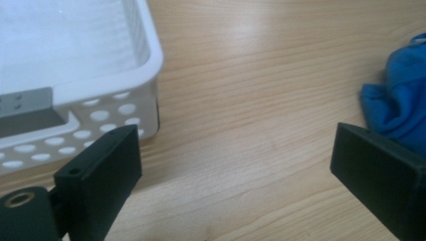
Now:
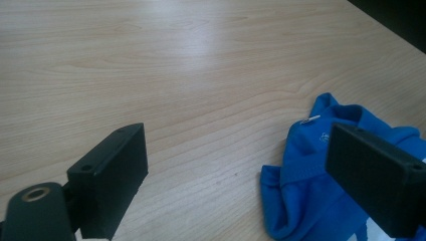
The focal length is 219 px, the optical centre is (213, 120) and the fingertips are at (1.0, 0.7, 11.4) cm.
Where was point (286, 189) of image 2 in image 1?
[397, 89]
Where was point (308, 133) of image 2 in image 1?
[416, 52]
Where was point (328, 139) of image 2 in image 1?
out of view
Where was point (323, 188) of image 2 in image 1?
out of view
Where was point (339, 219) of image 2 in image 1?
out of view
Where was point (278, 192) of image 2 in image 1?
[381, 100]
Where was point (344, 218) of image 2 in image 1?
out of view
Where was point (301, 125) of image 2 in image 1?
[405, 48]
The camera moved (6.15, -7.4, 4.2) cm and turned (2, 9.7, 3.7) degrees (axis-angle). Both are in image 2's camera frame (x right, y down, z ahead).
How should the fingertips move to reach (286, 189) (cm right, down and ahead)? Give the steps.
In image 1: (397, 89)
Lens distortion: small
Corrected for the turn = (397, 89) rotated by (-2, -9.7, -3.7) degrees = (339, 90)
Parallax in y = 90 - 189 = -99 px
Pixels from centre = 90 - 120 = -30 px
Depth = (focal length * move down - pixels from centre * move ahead) / parallax = (219 * (-7.4) - (-30) * 4.2) / (-99) = (-1620.6 - (-126)) / (-99) = -1494.6 / (-99) = 15.1 cm
Right of the camera = (x - centre x) * depth / focal length = (286 - 213) * 15.1 / 219 = 5.0 cm
Down from the camera = (y - centre y) * depth / focal length = (189 - 120) * 15.1 / 219 = 4.8 cm
Offset = (right, down, depth) - fingertips = (5.0, 4.8, 15.1) - (1.0, 0.7, 11.4) = (4.0, 4.1, 3.7) cm
If I closed now, would that point be between the fingertips? no
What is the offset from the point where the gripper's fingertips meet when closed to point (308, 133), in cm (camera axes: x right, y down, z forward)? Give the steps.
In image 1: (416, 52)
Lens distortion: small
Corrected for the turn = (416, 52) rotated by (-2, -9.7, -3.7) degrees = (351, 58)
Parallax in y = 58 - 133 = -75 px
Pixels from centre = 58 - 120 = -62 px
Depth = (focal length * move down - pixels from centre * move ahead) / parallax = (219 * (-7.4) - (-62) * 4.2) / (-75) = (-1620.6 - (-260.4)) / (-75) = -1360.2 / (-75) = 18.1 cm
Right of the camera ~ 8.0 cm
Down from the camera ~ 1.0 cm
Offset = (right, down, depth) - fingertips = (8.0, 1.0, 18.1) - (1.0, 0.7, 11.4) = (7.0, 0.3, 6.7) cm
If I closed now, would that point be between the fingertips? no
